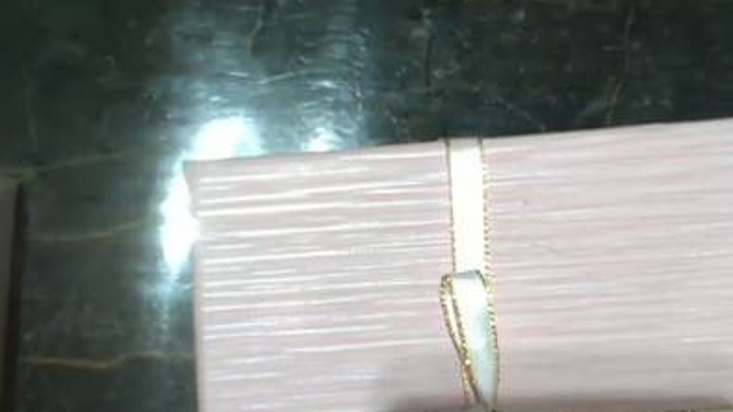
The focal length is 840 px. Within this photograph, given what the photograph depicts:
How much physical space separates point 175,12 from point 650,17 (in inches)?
5.65

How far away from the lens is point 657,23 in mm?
259

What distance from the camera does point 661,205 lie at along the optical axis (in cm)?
18.7

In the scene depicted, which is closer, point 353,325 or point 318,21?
point 353,325

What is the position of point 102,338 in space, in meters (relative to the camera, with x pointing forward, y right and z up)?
(0.246, -0.078, -0.039)

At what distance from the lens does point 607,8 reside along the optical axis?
0.26m

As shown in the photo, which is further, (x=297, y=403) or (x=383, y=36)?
(x=383, y=36)

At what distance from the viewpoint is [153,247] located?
0.25 metres

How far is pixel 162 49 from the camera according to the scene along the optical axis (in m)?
0.26

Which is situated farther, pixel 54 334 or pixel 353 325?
pixel 54 334

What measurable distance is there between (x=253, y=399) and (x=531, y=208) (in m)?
0.07

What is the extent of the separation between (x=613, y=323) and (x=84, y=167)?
0.16 meters

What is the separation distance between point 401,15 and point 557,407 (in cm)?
13.1

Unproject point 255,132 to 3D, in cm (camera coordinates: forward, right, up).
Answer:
(25.3, -3.4, 2.2)

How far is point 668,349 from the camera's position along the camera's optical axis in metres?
0.18

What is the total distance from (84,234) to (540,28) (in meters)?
0.15

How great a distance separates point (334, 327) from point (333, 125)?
8.7 cm

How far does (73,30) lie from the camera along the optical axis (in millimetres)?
256

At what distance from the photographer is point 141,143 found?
0.25m

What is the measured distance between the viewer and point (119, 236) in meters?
0.25

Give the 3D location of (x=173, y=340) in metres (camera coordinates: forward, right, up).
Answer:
(0.246, -0.057, -0.040)
